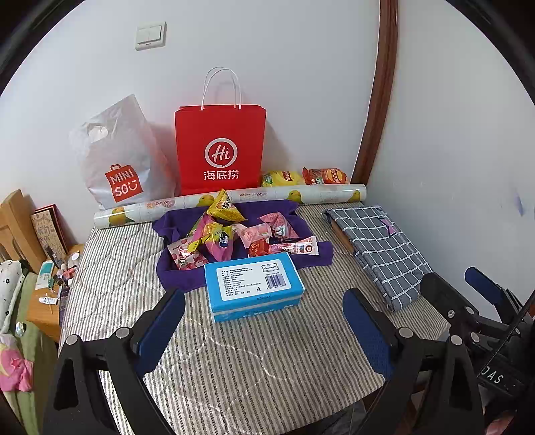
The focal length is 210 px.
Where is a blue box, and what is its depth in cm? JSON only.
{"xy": [254, 288], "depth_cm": 32.0}
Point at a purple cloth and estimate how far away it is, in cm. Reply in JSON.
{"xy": [174, 278], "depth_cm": 34.3}
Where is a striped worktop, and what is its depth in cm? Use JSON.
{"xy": [254, 368], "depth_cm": 27.0}
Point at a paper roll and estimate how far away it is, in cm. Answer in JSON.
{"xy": [301, 196], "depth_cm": 59.3}
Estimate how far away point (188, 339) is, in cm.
29.0
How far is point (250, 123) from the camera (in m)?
0.46
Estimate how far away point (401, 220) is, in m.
0.66
